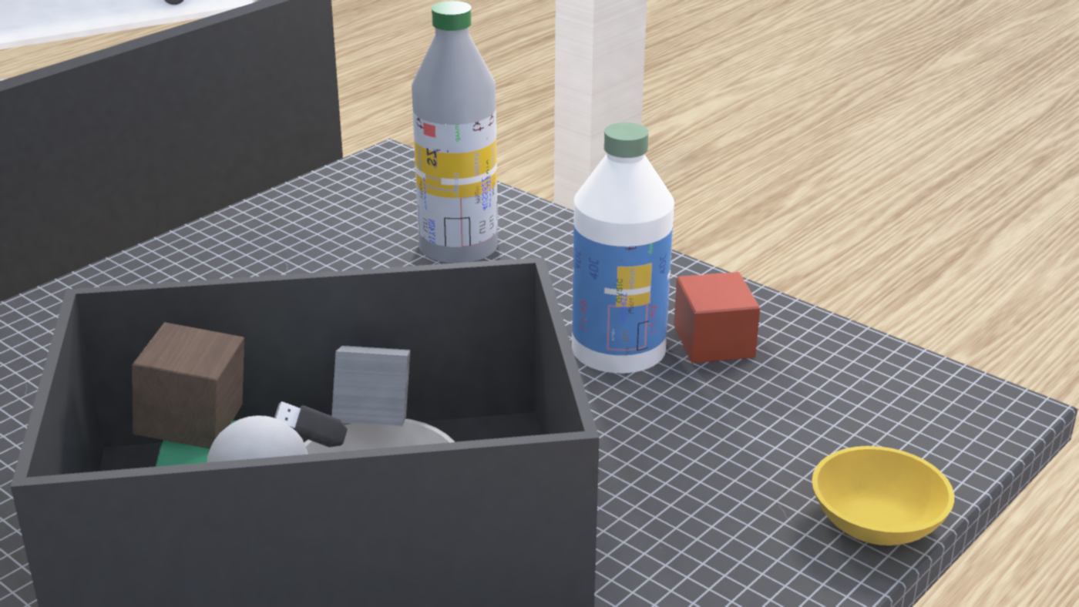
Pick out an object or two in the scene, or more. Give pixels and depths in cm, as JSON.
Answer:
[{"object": "plug", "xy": [313, 424], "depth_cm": 81.8}, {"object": "bottle", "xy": [622, 258], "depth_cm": 97.8}]

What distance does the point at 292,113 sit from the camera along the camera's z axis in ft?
4.553

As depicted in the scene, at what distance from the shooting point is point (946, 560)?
87.8 cm

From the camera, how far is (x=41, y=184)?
120.1cm

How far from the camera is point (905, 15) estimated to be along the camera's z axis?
3827mm

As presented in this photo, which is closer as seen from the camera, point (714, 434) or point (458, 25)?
point (714, 434)

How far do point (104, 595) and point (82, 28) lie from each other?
167.7cm

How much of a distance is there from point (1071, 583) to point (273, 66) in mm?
1250

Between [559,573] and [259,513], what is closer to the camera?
[259,513]

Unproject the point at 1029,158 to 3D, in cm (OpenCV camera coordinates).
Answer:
(104.4, -31.0, 304.8)

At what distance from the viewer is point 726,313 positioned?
40.09 inches

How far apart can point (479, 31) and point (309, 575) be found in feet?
10.034

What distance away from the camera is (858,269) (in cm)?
262.6

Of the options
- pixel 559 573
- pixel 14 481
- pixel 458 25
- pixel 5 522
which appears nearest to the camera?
pixel 14 481

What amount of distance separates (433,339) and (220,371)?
0.160 metres

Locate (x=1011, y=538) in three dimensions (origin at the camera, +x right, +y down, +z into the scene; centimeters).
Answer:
(65.1, 32.5, 197.3)

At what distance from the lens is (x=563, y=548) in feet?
2.591

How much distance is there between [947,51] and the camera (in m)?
3.594
